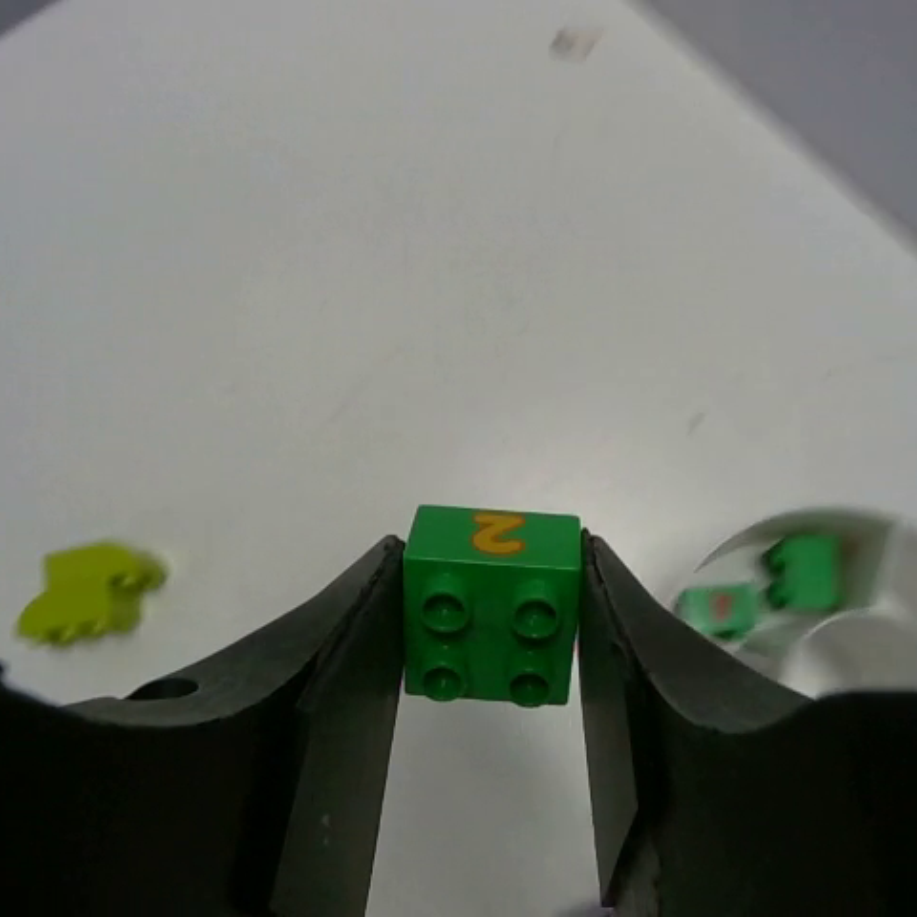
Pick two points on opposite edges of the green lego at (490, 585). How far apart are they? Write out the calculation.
Actual size ≈ 3.4 cm
Edges: (482, 697), (496, 511)
Apparent size = √((496 - 482)² + (697 - 511)²) = 187 px
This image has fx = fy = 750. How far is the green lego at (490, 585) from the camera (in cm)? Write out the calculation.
Depth = focal length × actual size / apparent size = 750 × 3.4 / 187 = 13.6 cm
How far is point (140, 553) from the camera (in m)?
0.402
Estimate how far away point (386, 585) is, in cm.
11.9
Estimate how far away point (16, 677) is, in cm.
38.8
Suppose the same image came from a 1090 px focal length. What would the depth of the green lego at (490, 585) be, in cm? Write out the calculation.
Depth = focal length × actual size / apparent size = 1090 × 3.4 / 187 = 19.8 cm
